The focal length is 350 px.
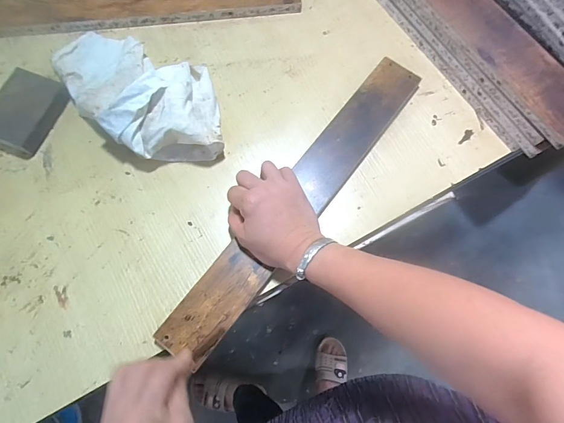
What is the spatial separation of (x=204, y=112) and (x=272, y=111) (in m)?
0.093

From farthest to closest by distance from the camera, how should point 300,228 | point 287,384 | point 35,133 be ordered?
point 287,384, point 35,133, point 300,228

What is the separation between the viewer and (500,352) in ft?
0.677

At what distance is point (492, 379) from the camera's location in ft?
0.697

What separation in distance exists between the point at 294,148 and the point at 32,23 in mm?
416

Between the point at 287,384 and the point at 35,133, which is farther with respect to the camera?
the point at 287,384

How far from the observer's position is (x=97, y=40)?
1.623ft

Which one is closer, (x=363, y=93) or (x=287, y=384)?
(x=363, y=93)

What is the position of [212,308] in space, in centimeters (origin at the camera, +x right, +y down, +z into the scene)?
(-7.6, 10.7, 38.4)

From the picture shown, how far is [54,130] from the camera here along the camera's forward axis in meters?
0.457

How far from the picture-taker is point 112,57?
486 millimetres

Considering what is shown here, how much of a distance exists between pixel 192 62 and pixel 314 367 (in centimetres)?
105.1

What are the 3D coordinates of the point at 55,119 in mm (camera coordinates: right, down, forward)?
(-300, -122, 462)

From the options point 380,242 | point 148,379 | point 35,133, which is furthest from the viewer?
point 380,242

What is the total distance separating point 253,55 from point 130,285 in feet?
1.161

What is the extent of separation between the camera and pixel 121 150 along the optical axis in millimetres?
453

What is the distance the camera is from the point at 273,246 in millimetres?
360

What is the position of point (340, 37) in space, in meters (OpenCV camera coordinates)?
(0.087, -0.255, 0.512)

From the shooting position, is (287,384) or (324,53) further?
(287,384)

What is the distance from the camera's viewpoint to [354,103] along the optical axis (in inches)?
18.24

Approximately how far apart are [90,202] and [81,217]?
0.81 inches

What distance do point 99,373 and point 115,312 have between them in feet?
0.211

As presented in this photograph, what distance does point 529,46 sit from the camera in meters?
0.424
